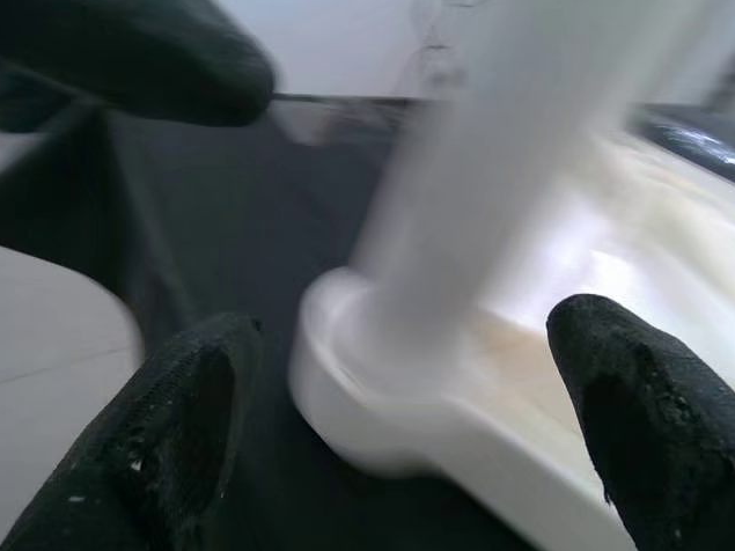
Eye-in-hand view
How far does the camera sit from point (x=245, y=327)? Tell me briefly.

The depth is 9.6 centimeters.

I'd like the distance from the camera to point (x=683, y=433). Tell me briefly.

6.2 centimeters, roughly.

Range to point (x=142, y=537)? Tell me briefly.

It's roughly 6.1 centimeters from the lens.

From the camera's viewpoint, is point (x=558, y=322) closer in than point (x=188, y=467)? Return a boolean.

False

